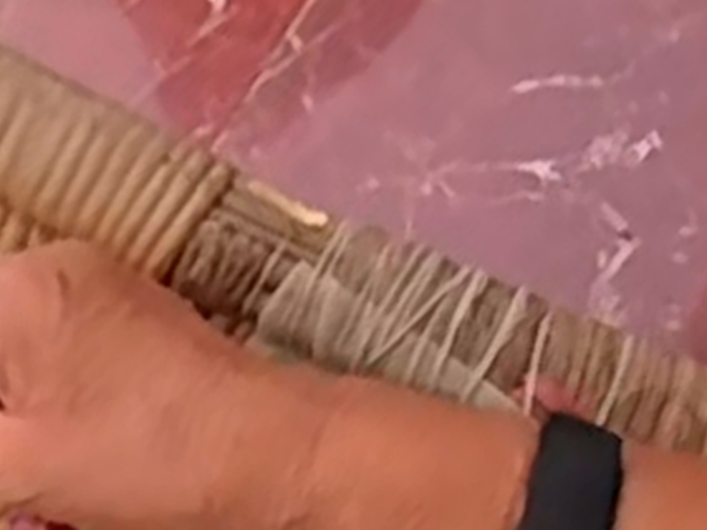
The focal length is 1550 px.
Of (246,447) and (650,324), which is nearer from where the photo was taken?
(246,447)

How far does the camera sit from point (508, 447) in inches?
14.91

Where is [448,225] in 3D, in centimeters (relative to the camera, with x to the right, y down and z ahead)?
(6.4, -2.6, 104.6)

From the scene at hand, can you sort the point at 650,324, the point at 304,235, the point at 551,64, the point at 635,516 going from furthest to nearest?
the point at 551,64 → the point at 650,324 → the point at 304,235 → the point at 635,516

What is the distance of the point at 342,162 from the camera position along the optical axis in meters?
1.109

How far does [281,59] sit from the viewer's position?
114.3 cm

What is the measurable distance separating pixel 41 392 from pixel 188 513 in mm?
46

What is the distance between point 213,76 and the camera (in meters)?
1.140

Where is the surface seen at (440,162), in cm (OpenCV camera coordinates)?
(6.1, -7.1, 108.3)

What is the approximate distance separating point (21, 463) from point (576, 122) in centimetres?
76.4

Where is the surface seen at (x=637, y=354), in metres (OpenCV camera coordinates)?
(0.082, 0.026, 0.441)

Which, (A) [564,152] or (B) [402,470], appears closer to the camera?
(B) [402,470]

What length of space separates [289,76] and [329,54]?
35 mm

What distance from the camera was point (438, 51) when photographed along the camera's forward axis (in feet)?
3.750

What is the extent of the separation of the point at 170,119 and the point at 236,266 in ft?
2.305

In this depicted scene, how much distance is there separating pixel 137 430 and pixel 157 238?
0.092 m

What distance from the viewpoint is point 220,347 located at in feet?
1.295

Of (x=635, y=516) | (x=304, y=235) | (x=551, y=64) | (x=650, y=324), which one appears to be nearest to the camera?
(x=635, y=516)

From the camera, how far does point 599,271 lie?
1027 mm

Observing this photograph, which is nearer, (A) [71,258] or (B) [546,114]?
(A) [71,258]

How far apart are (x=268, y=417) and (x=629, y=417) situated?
0.115 meters

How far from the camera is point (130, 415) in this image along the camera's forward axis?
37.5 cm

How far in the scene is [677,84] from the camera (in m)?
1.096
